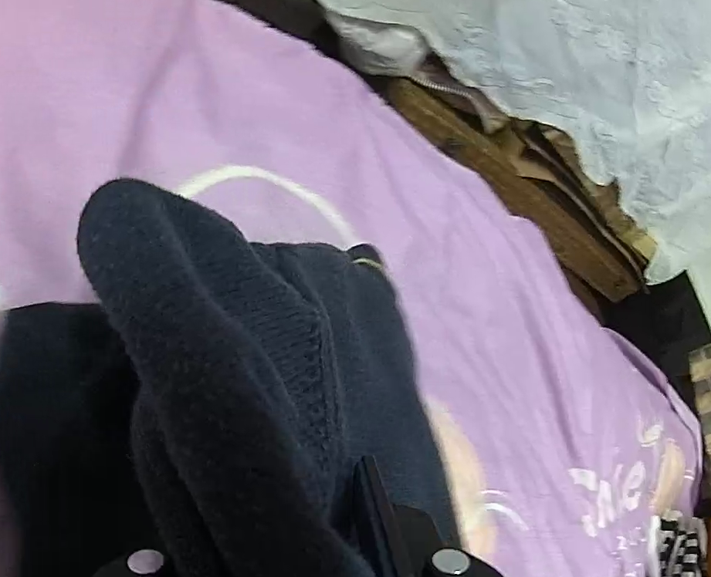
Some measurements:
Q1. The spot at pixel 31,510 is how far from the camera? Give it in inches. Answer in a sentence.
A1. Seen from the camera, the spot at pixel 31,510 lies at a depth of 4 in.

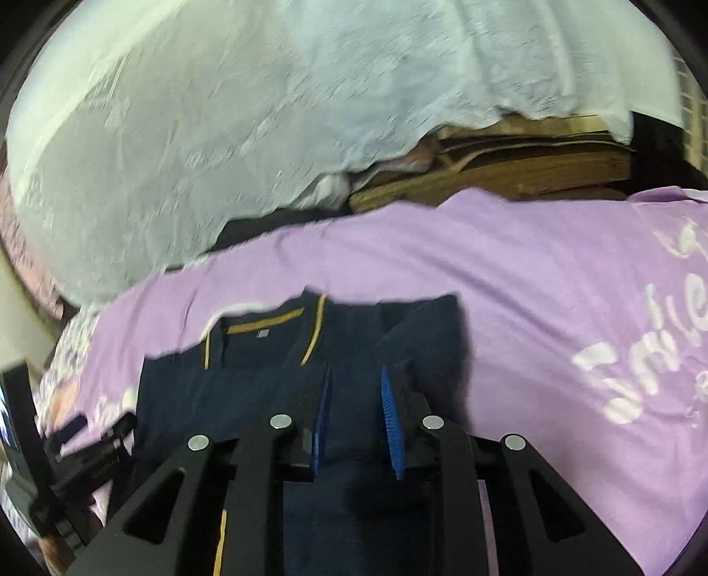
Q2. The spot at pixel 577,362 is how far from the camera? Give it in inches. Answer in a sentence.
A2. Seen from the camera, the spot at pixel 577,362 lies at a depth of 5 in.

